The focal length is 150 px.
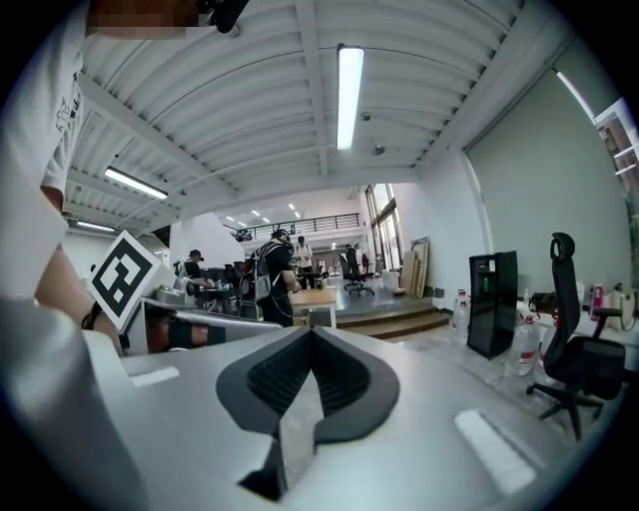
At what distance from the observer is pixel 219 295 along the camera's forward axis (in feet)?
7.887

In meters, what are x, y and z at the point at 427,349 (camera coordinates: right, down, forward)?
(1.321, 1.190, 1.379)

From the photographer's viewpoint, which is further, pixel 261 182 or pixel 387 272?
pixel 387 272

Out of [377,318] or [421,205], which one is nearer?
[377,318]

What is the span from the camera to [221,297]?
2.415m

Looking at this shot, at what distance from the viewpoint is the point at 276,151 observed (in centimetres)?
193.2

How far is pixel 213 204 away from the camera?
2.779 meters

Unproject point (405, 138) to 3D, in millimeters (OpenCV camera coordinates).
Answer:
(1334, -1726, 1774)

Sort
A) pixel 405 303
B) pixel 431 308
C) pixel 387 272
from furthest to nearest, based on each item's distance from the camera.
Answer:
pixel 387 272 > pixel 405 303 > pixel 431 308

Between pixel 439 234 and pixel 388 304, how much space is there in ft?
5.313

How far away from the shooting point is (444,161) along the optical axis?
1787mm

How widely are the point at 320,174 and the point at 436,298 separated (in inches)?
126.36

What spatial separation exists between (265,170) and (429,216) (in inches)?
125.28

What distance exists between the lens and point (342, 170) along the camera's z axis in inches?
103.80

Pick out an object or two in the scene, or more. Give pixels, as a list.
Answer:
- handle [299,418]

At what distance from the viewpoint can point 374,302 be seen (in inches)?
111.30

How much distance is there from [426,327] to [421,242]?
1.770 m

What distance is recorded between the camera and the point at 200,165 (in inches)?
68.57
